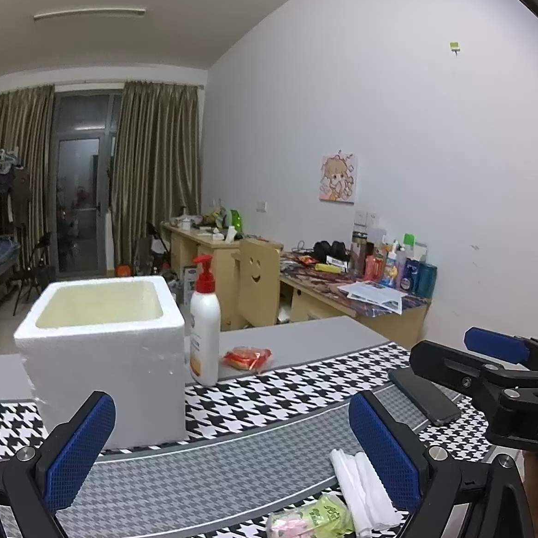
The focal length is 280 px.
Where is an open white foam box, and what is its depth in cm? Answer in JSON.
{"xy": [105, 344], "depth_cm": 24.4}
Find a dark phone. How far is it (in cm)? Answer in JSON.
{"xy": [425, 397], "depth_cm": 38.8}
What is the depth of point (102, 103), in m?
2.812
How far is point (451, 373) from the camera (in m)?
0.098
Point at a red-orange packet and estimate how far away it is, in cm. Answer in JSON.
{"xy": [248, 358], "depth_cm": 48.5}
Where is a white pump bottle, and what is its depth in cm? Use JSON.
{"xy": [205, 330], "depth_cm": 40.2}
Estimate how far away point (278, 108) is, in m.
1.877
